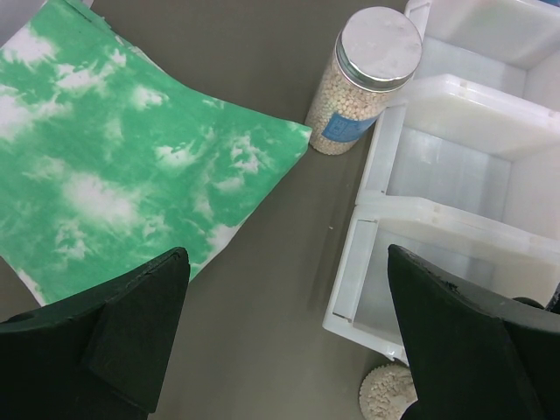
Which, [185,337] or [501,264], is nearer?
[185,337]

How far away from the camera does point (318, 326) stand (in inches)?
13.24

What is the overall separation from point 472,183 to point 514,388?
358 mm

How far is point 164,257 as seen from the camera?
13.0cm

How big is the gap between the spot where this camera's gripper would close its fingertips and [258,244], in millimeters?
196

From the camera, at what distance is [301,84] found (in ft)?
1.23

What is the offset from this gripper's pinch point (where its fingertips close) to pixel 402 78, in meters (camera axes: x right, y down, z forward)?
(0.077, -0.106, 0.075)

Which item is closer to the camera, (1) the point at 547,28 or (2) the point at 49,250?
(2) the point at 49,250

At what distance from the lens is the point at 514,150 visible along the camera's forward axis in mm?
362

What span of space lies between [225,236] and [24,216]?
0.17 metres

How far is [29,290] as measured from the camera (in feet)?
1.03

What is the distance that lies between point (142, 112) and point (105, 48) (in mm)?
66

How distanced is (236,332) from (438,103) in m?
0.29

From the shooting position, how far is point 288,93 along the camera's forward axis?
0.37 metres

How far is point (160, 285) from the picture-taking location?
0.12 m

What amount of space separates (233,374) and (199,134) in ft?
0.76

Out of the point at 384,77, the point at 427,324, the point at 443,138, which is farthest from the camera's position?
the point at 443,138

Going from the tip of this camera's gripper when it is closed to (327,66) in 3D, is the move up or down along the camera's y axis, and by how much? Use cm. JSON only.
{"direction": "up", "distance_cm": 12.8}

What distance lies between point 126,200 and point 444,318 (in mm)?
289

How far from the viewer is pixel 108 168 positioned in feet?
1.02

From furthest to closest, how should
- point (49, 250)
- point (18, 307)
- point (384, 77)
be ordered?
point (18, 307) → point (49, 250) → point (384, 77)

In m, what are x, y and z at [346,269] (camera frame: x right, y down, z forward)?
(0.057, 0.054, 0.313)

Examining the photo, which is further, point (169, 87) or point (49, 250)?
point (169, 87)

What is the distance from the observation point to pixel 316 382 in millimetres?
328

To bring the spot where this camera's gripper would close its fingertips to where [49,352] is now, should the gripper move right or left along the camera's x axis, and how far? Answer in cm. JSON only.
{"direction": "left", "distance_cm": 4.5}

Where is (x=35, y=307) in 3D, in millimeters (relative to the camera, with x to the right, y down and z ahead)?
(-230, 89, 312)

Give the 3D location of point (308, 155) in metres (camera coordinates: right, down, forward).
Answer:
(0.026, -0.059, 0.364)
